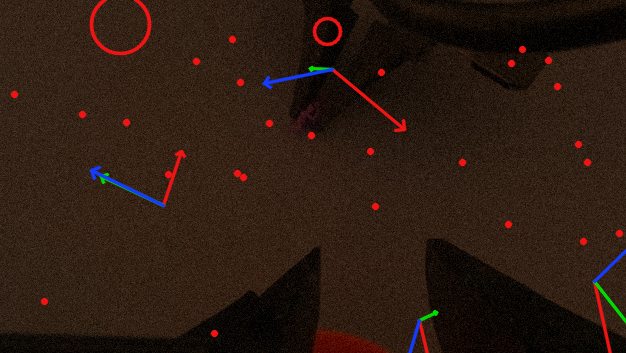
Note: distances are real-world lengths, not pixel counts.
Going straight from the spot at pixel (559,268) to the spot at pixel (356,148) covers 0.13 m.
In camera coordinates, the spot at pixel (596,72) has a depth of 0.26 m.
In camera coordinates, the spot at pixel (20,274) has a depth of 0.22 m.
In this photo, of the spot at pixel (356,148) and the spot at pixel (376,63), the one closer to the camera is the spot at pixel (376,63).
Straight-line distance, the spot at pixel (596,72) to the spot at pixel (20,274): 0.37 m.
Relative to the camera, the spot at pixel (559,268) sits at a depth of 0.22 m.
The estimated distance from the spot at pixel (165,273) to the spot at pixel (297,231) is 0.07 m.
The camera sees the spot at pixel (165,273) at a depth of 0.22 m.
